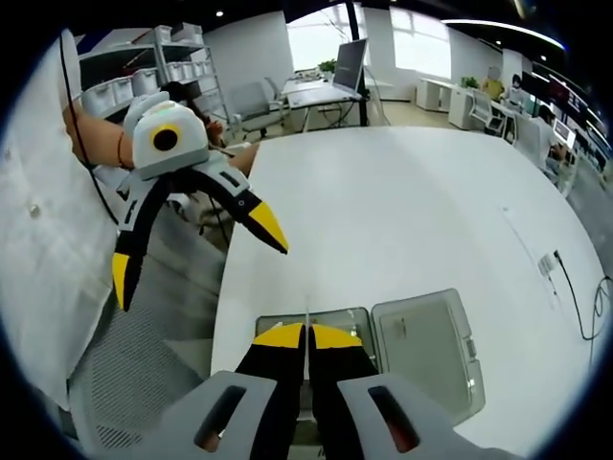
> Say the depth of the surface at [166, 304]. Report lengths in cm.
21.4 cm
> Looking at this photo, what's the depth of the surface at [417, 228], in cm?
30.5 cm
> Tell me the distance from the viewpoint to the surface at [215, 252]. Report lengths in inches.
12.4 in
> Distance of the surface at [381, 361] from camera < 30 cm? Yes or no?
yes
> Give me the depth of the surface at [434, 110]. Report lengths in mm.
3249 mm
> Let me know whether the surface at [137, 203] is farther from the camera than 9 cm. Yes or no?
yes
